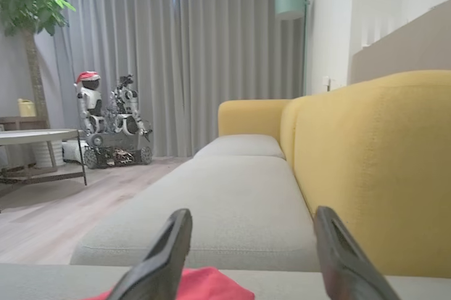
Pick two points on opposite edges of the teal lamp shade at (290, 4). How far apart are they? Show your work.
Physical size ≈ 28.8 cm
Opposite edges: (275, 4), (305, 4)
Apparent size = 305 - 275 = 30 px
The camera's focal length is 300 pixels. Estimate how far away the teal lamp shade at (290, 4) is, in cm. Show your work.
Depth = focal length * physical size / apparent size = 300 * 28.8 / 30 = 288.0 cm
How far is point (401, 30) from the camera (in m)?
1.078
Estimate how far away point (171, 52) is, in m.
3.532
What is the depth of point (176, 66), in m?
3.569
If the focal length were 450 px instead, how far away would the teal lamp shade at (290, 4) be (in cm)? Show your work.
Depth = focal length * physical size / apparent size = 450 * 28.8 / 30 = 432.0 cm
